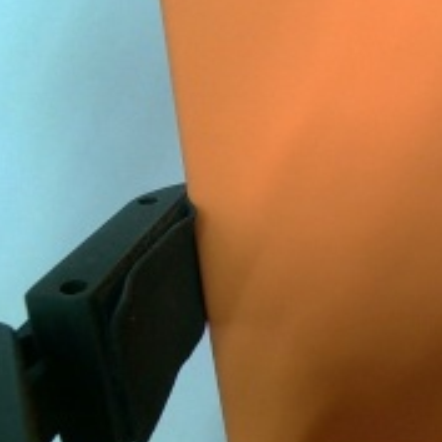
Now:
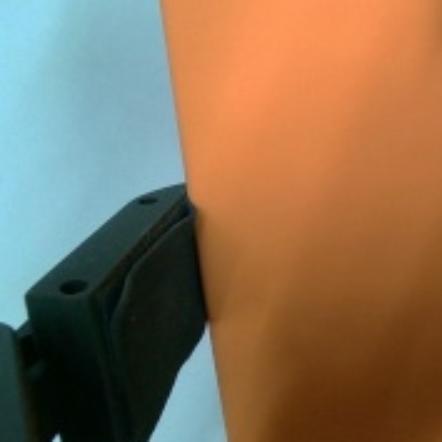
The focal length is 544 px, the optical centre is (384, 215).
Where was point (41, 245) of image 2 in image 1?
hidden
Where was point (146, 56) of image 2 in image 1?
out of view
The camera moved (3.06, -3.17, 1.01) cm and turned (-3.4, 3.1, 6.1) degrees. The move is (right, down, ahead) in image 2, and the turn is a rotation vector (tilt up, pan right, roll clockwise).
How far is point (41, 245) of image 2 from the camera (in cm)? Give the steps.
In image 1: hidden, so can't triangulate
Estimated depth ≈ 14.2 cm
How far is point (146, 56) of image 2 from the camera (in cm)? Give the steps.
In image 1: out of view, so can't triangulate
Estimated depth ≈ 13.8 cm
